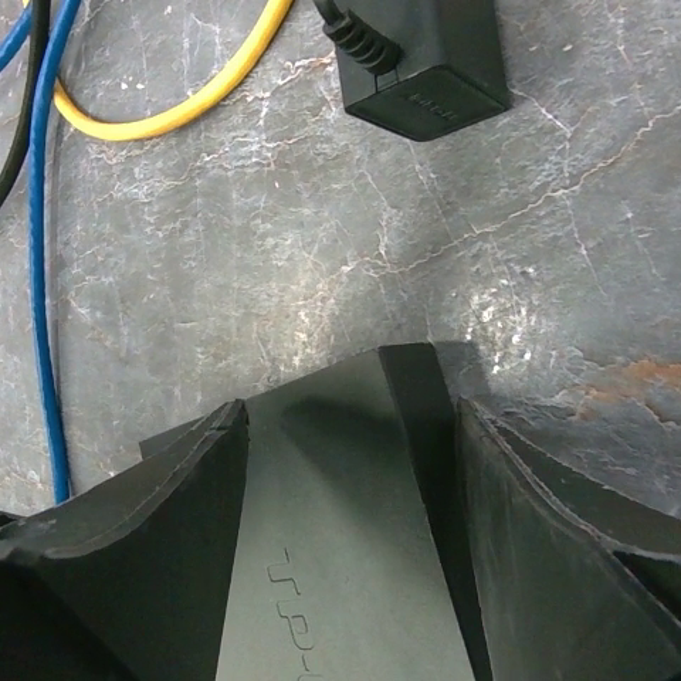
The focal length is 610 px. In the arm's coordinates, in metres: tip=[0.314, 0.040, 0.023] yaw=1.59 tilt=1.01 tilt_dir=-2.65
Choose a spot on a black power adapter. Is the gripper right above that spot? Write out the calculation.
Black power adapter: pixel (416, 46)
Spot straight below the gripper: (352, 413)
Error right in the image ≈ 0.027 m
Error up in the image ≈ 0.075 m
Image right, in the arm's axes = (cos(yaw), sin(yaw)) = (cos(1.59), sin(1.59)) = (-0.019, 1.000)
Image up, in the arm's axes = (-sin(yaw), cos(yaw)) = (-1.000, -0.019)
Move = error right × image right + error up × image up = 0.027 × (-0.019, 1.000) + 0.075 × (-1.000, -0.019) = (-0.076, 0.026) m
Goal = tip + move = (0.314, 0.040) + (-0.076, 0.026) = (0.238, 0.066) m
Distance to move = √((-0.076)² + 0.026²) = 0.080 m
Lined up (within 0.02 m)? 0.080 ≥ 0.02, so no
